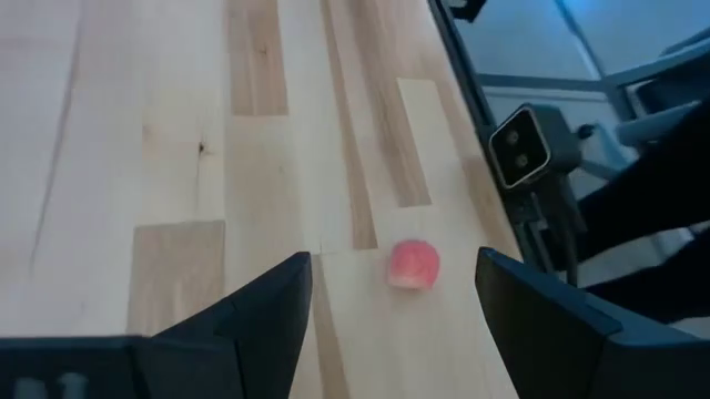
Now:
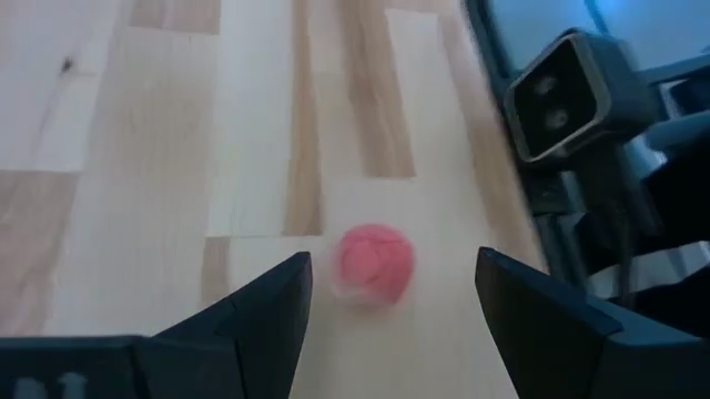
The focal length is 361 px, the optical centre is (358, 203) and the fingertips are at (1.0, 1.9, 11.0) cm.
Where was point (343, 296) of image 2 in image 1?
[395, 287]
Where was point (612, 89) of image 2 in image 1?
[553, 144]
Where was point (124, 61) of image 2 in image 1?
[235, 141]
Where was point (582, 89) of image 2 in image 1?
[536, 142]
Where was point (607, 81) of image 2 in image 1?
[550, 139]
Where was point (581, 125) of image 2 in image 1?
[538, 166]
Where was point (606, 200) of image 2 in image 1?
[556, 212]
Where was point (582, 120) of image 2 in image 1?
[538, 162]
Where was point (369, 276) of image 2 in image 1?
[411, 273]
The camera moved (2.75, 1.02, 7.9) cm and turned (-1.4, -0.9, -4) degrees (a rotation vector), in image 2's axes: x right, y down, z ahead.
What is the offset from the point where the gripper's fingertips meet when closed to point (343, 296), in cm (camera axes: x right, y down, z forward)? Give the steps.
Match in image 1: (395, 287)
Lens distortion: small
Corrected for the turn = (395, 287) rotated by (1.4, 0.9, 4) degrees = (395, 280)
Disparity in x = 395 - 343 = 52 px
Pixels from centre = 395 - 358 = 37 px
Depth = (focal length * move right - pixels from centre * move ahead) / disparity = (361 * 2.75 - 37 * 7.9) / 52 = (992.75 - 292.3) / 52 = 700.45 / 52 = 13.5 cm
Right of the camera = (x - centre x) * depth / focal length = (343 - 358) * 13.5 / 361 = -0.6 cm
Down from the camera = (y - centre y) * depth / focal length = (296 - 203) * 13.5 / 361 = 3.5 cm
Offset = (right, down, depth) - fingertips = (-0.6, 3.5, 13.5) - (1.0, 1.9, 11.0) = (-1.6, 1.6, 2.5) cm
Would the fingertips close on that exact spot? no
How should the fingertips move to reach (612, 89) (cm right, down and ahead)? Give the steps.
Match in image 1: (553, 144)
Lens distortion: small
Corrected for the turn = (553, 144) rotated by (1.4, 0.9, 4) degrees = (565, 149)
Disparity in y = 149 - 89 = 60 px
Pixels from centre = 149 - 203 = -54 px
Depth = (focal length * move down - pixels from centre * move ahead) / disparity = (361 * 1.02 - (-54) * 7.9) / 60 = (368.22 - (-426.6)) / 60 = 794.82 / 60 = 13.2 cm
Right of the camera = (x - centre x) * depth / focal length = (612 - 358) * 13.2 / 361 = 9.3 cm
Down from the camera = (y - centre y) * depth / focal length = (89 - 203) * 13.2 / 361 = -4.2 cm
Offset = (right, down, depth) - fingertips = (9.3, -4.2, 13.2) - (1.0, 1.9, 11.0) = (8.3, -6.1, 2.2) cm
Would the fingertips close on that exact spot? no
